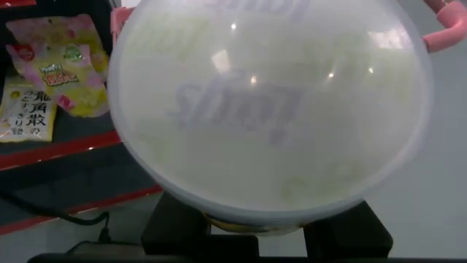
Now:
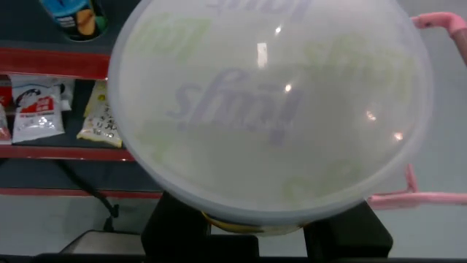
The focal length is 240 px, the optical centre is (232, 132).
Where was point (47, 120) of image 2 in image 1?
out of view
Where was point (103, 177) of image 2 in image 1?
[58, 196]
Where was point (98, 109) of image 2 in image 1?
[14, 107]
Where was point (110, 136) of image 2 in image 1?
[35, 132]
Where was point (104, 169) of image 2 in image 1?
[58, 188]
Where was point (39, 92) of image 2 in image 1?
out of view
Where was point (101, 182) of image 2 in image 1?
[58, 202]
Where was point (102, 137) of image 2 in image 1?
[26, 136]
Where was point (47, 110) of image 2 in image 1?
out of view
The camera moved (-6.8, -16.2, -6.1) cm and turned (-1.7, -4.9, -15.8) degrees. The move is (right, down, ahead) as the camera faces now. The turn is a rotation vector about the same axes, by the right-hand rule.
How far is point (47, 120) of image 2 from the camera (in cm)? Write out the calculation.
Match in image 1: out of view, so can't triangulate
Estimated depth ≈ 70.7 cm
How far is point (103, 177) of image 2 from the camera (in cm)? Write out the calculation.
Match in image 1: (58, 196)
Lens distortion: small
Without the rotation = (58, 196) rotated by (1.7, 4.9, 15.8) degrees = (79, 141)
Parallax in y = 141 - 177 = -36 px
Pixels from centre = 141 - 132 = 9 px
Depth = (focal length · move down - pixels from centre · move ahead) / parallax = (240 · (-16.2) - 9 · (-6.1)) / (-36) = (-3888 - (-54.9)) / (-36) = -3833.1 / (-36) = 106.5 cm
